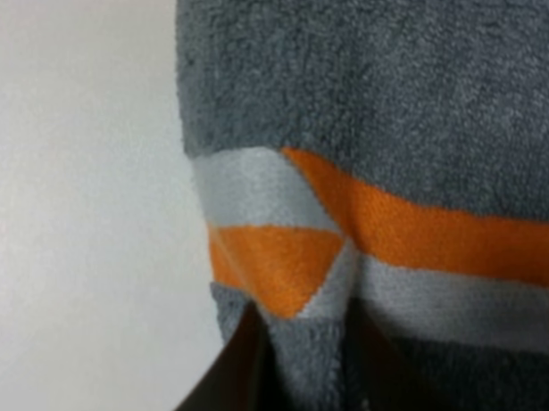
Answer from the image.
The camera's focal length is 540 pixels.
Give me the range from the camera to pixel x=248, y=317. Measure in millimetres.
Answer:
110 millimetres, roughly.
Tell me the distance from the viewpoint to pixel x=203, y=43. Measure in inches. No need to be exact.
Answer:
Maybe 5 inches.
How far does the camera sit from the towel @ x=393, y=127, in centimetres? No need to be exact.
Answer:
I'd estimate 12 centimetres.
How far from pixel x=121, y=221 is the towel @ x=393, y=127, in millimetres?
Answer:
That's roughly 65 millimetres.
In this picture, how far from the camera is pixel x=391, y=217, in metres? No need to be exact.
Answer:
The depth is 0.12 metres.
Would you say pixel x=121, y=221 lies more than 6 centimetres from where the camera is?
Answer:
Yes.
